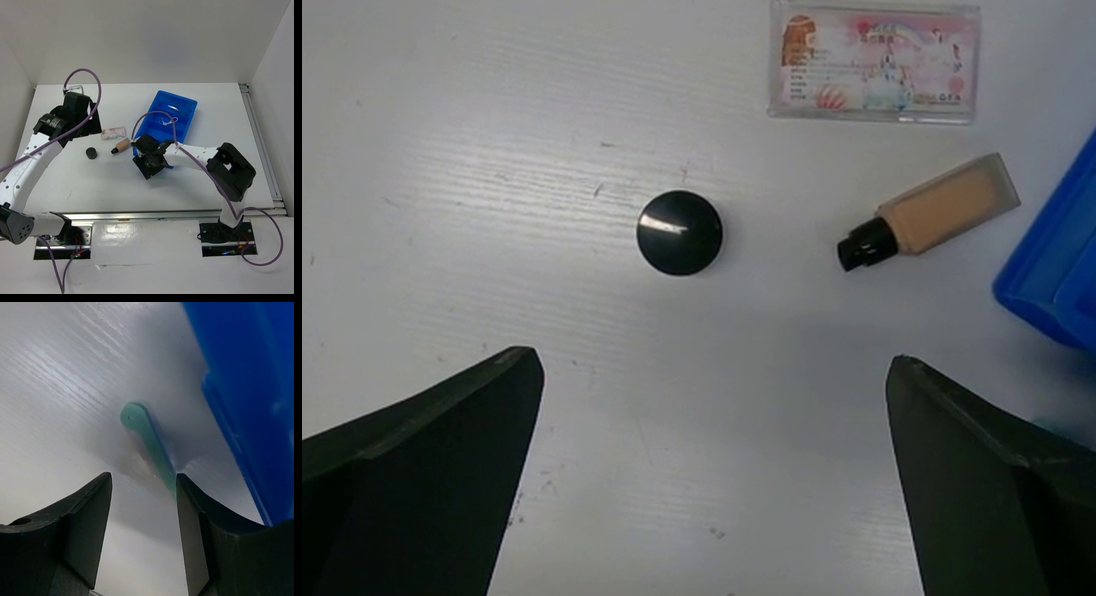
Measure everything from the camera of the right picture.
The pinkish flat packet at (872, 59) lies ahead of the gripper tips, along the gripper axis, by 25.7 centimeters.
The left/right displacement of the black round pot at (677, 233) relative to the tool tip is 2.6 centimeters left.
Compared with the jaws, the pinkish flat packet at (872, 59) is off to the right.
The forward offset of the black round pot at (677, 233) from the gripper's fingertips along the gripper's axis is 16.2 centimeters.
